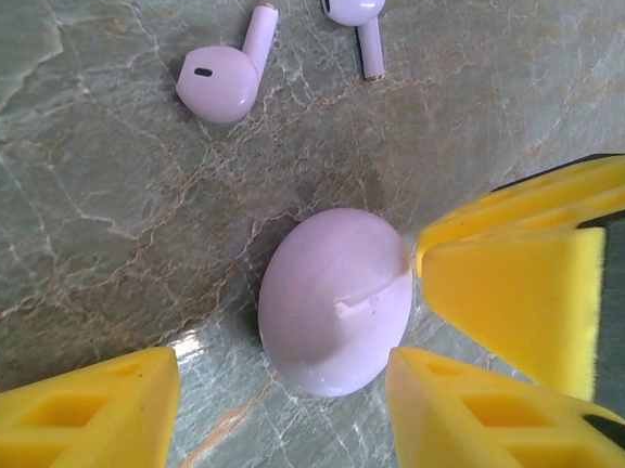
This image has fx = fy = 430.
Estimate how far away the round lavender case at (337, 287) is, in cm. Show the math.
Actual span ~ 4.8 cm
Opposite edges: (311, 394), (357, 211)
Span in pixels = sqrt((357 - 311)**2 + (394 - 211)**2) = 189 px
Depth = focal length * actual span / span in pixels = 430 * 4.8 / 189 = 10.9 cm
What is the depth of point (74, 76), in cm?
7.7
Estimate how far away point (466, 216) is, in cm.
12.3
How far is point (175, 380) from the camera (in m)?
0.09
